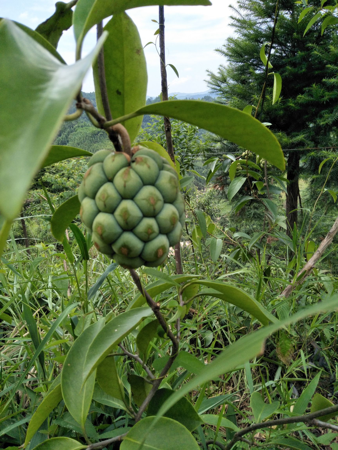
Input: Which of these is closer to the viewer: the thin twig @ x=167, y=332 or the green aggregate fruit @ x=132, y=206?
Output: the green aggregate fruit
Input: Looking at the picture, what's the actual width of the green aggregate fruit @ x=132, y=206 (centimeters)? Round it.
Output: 7cm
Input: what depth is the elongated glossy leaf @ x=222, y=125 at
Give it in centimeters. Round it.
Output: 25cm
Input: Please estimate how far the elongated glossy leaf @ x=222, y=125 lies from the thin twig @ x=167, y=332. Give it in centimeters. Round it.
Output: 18cm
